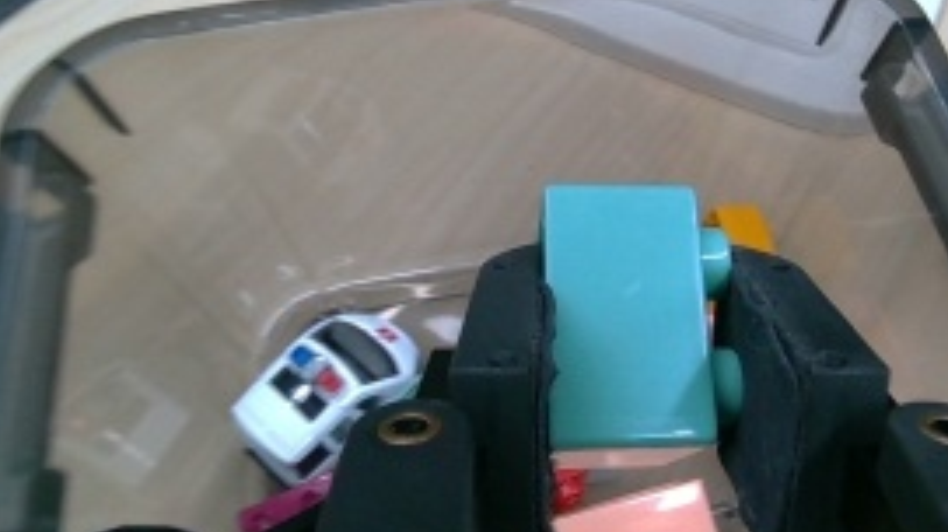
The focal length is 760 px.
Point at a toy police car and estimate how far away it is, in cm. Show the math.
Position in the image: (344, 369)
Edge pixels: (257, 457), (393, 326)
Size in the image = sqrt((393 - 257)**2 + (457 - 326)**2) = 189 px
True size ~ 6.1 cm
Distance from the camera = focal length * true size / size in the image = 760 * 6.1 / 189 = 24.5 cm
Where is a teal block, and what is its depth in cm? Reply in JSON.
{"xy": [624, 246], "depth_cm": 10.1}
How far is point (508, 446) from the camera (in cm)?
7.7
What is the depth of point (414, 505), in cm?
6.2
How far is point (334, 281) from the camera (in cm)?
30.5
